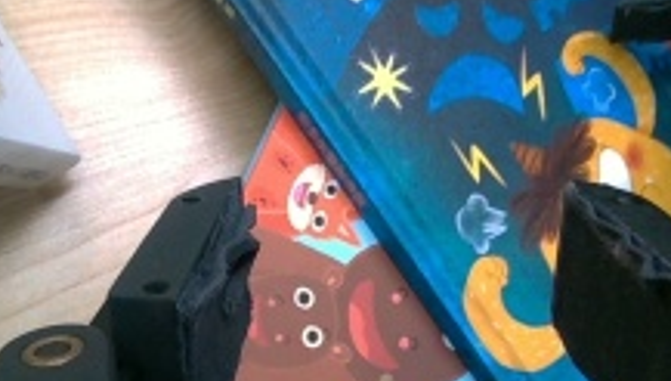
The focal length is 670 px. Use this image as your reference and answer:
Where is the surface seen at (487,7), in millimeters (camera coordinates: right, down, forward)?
(47, -56, 211)

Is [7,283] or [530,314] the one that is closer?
[7,283]

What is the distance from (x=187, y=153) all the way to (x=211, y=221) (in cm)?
9.8

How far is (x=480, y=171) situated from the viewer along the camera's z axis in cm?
19.3

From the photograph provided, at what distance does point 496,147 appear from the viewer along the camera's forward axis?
0.197 metres

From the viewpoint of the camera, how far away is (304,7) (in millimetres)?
182

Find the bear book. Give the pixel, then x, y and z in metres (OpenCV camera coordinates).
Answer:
(332,348), at (-0.001, 0.040, 0.167)

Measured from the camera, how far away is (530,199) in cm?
19.8

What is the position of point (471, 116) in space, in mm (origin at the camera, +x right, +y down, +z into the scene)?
(40, -21, 197)

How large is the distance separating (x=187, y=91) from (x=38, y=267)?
63 millimetres

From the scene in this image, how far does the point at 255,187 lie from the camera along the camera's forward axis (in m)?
0.171

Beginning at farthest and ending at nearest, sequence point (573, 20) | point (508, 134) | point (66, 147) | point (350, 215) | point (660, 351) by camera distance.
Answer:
1. point (573, 20)
2. point (508, 134)
3. point (350, 215)
4. point (66, 147)
5. point (660, 351)

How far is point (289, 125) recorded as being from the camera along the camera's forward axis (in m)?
0.179

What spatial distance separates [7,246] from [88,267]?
0.019 metres

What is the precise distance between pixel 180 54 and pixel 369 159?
0.064 meters

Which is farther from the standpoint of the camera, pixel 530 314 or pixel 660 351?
pixel 530 314

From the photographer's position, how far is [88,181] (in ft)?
0.571

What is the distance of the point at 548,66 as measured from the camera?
216mm

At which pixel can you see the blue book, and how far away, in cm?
(487, 51), 20.6 cm
